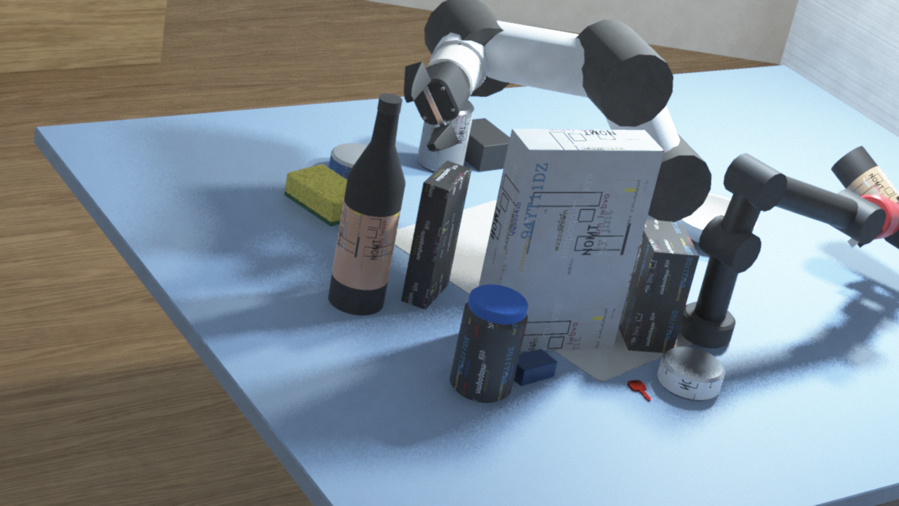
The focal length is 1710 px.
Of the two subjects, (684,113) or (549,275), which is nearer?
(549,275)

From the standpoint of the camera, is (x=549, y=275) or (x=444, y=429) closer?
(x=444, y=429)

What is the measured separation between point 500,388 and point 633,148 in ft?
1.14

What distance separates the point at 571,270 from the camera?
2.23 metres

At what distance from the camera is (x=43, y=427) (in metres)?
3.10

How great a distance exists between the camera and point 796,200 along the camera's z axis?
2.32 metres

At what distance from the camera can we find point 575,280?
2241 millimetres

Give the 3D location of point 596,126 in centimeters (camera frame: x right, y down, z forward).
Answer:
(25.6, -21.9, 297.7)

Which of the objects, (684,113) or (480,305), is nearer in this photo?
(480,305)

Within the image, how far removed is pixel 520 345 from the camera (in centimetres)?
212.9

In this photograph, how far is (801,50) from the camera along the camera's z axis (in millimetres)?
3367

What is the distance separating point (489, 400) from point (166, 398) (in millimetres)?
1250

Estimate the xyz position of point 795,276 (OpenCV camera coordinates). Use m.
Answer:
(0.527, 0.036, 2.609)

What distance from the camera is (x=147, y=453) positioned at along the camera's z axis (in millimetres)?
3085

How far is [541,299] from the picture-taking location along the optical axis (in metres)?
2.24

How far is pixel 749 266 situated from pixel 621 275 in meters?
0.19

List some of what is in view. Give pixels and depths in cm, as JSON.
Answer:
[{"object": "block", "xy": [534, 367], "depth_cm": 219.8}]

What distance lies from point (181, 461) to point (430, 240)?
1003 mm
